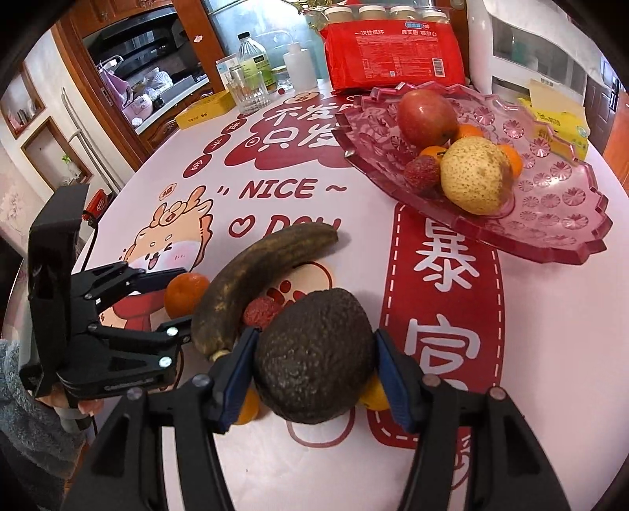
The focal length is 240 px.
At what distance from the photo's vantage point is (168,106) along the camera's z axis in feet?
3.440

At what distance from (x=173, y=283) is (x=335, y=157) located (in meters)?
0.222

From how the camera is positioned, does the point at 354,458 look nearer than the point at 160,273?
Yes

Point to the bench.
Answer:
(550, 334)

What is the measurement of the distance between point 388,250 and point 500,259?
0.327 feet

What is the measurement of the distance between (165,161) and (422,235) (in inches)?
21.24

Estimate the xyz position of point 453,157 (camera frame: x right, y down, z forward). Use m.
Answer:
(0.106, -0.087, 0.147)

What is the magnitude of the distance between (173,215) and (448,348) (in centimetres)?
34.8

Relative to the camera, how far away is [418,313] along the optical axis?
15.5cm

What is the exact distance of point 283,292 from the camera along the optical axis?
18.7cm

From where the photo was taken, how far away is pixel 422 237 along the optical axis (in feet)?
0.604

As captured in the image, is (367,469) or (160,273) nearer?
(367,469)

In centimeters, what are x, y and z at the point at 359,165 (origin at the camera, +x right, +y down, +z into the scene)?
(2.8, -6.8, 14.2)

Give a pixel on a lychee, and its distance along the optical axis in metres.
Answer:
(262, 313), 0.157 metres

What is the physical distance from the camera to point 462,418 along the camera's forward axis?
0.198 feet

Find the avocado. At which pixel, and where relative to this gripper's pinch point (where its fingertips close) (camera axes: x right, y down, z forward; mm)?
(315,356), offset (-1, -2, -38)

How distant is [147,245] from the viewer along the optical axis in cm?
27.3

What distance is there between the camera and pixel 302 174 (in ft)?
0.854

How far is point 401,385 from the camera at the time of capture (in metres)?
0.075

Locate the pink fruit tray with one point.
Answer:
[550,204]

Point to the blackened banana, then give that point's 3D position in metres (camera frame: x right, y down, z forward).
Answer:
(256, 283), at (-0.042, 0.009, 0.167)

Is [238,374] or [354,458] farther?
[354,458]
